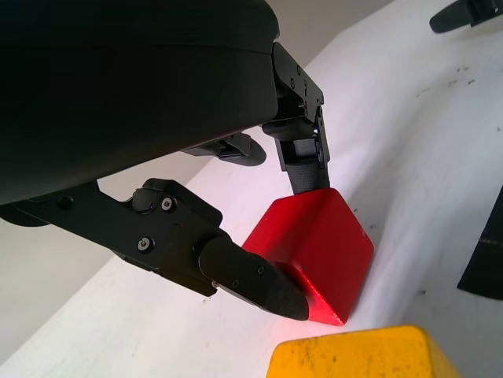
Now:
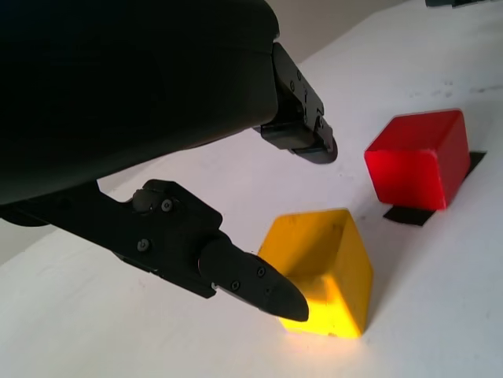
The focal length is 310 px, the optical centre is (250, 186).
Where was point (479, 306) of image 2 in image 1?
out of view
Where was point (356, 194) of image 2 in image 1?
[395, 253]
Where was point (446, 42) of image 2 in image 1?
[433, 33]
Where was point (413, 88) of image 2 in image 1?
[416, 89]
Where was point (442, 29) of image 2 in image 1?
[421, 24]
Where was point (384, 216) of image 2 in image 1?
[461, 288]
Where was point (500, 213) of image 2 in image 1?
out of view
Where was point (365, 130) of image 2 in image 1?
[373, 152]
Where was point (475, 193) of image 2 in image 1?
out of view
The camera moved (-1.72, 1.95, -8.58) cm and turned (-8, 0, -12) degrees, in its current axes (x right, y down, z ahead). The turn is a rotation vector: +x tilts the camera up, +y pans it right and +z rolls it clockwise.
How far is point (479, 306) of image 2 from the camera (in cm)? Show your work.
Match in image 1: out of view, so can't triangulate
Estimated depth ≈ 14.4 cm
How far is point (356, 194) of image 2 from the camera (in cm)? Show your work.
Match in image 1: (395, 253)
Lens distortion: small
Without the rotation = (395, 253) rotated by (8, 0, 12) degrees = (379, 237)
Disparity in y = 237 − 194 = 43 px
Pixels from centre = 237 − 186 = 51 px
Depth = (focal length × move down − pixels from centre × move ahead) / disparity = (310 × 1.95 − 51 × (-8.58)) / 43 = (604.5 − (-437.58)) / 43 = 1042.08 / 43 = 24.2 cm
